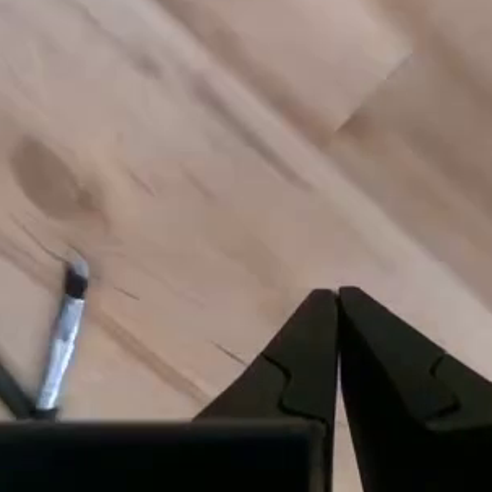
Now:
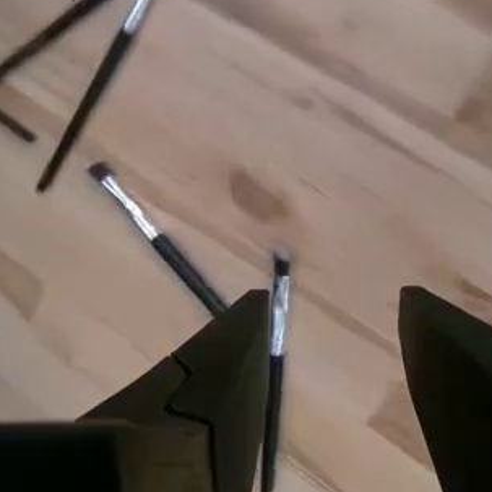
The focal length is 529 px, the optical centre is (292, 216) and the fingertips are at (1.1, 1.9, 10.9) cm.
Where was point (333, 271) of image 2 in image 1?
[149, 296]
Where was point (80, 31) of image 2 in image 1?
out of view
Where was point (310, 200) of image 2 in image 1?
[132, 196]
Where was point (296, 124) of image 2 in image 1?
[132, 91]
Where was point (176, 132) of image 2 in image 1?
out of view
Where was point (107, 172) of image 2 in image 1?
out of view
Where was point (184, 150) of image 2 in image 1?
out of view
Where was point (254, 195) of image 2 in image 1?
[50, 178]
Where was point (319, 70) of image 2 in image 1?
[175, 23]
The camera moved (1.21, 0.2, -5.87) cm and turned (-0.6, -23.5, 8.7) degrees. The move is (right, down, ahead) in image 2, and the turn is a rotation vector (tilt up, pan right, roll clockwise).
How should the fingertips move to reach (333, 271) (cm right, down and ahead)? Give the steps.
In image 1: (149, 296)
Lens distortion: small
With the camera's turn undone = (149, 296) rotated by (0.6, 23.5, -8.7) degrees = (382, 293)
Shift in x = 382 - 333 = 49 px
Pixels from centre = 382 - 292 = 90 px
Depth = (focal length * move right - pixels from centre * move ahead) / shift = (529 * 1.21 - 90 * (-5.87)) / 49 = (640.09 - (-528.3)) / 49 = 1168.39 / 49 = 23.8 cm
Right of the camera = (x - centre x) * depth / focal length = (333 - 292) * 23.8 / 529 = 1.8 cm
Down from the camera = (y - centre y) * depth / focal length = (271 - 216) * 23.8 / 529 = 2.5 cm
From the fingertips = (right, down, depth) - fingertips = (1.8, 2.5, 23.8) - (1.1, 1.9, 10.9) = (0.7, 0.6, 12.9) cm
Between the fingers? no
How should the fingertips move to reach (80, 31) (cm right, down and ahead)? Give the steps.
In image 1: out of view, so can't triangulate
Depth ≈ 26.3 cm
Right of the camera ≈ -10.7 cm
Down from the camera ≈ -9.2 cm
From the fingertips = (right, down, depth) - fingertips = (-10.7, -9.2, 26.3) - (1.1, 1.9, 10.9) = (-11.8, -11.1, 15.4) cm
Between the fingers? no
